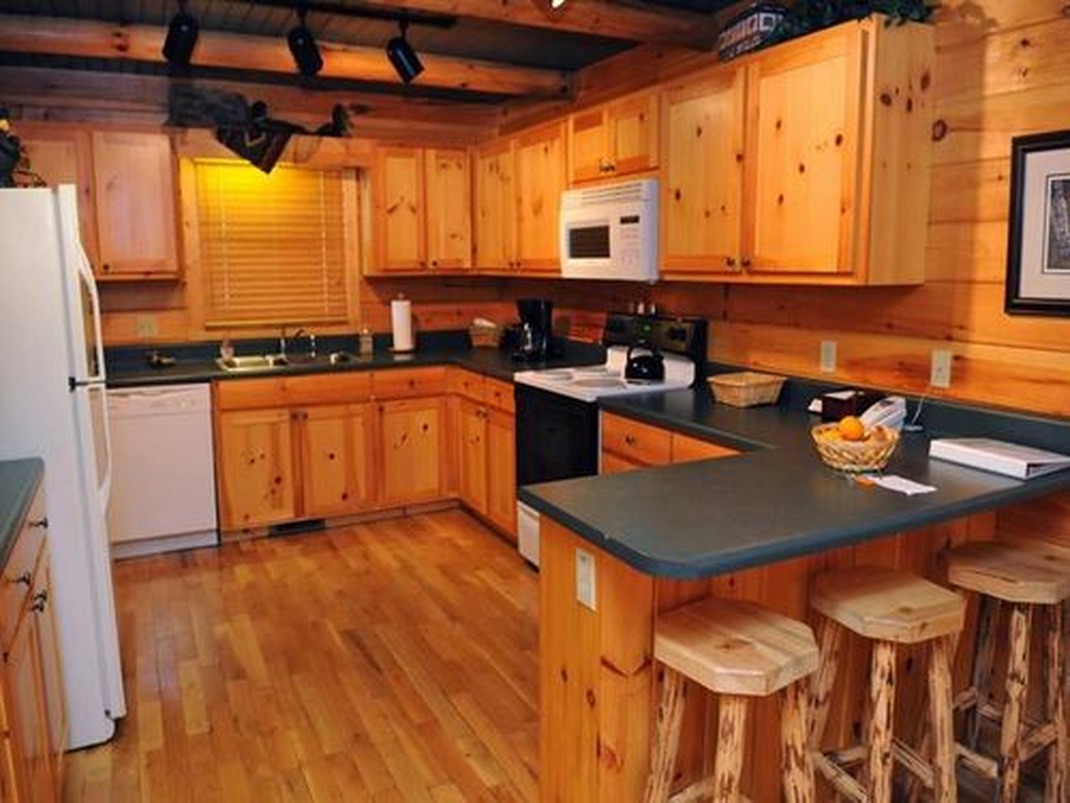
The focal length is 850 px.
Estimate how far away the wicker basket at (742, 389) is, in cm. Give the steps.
Endpoints: (707, 381), (785, 381)
True size ≈ 29.6 cm
Apparent size = 785 − 707 = 78 px
Distance from the camera = focal length × true size / apparent size = 850 × 29.6 / 78 = 322.6 cm
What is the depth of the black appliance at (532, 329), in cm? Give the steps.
Endpoints: (534, 297), (535, 359)
True size ≈ 34.2 cm
Apparent size = √((535 − 534)² + (359 − 297)²) = 62 px
Distance from the camera = focal length × true size / apparent size = 850 × 34.2 / 62 = 468.9 cm
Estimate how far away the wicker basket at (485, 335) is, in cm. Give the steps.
Endpoints: (469, 337), (500, 337)
True size ≈ 19.5 cm
Apparent size = 500 − 469 = 31 px
Distance from the camera = focal length × true size / apparent size = 850 × 19.5 / 31 = 534.7 cm
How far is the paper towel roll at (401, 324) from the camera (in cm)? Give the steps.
Endpoints: (399, 296), (403, 352)
True size ≈ 33.9 cm
Apparent size = √((403 − 399)² + (352 − 296)²) = 56 px
Distance from the camera = focal length × true size / apparent size = 850 × 33.9 / 56 = 514.6 cm
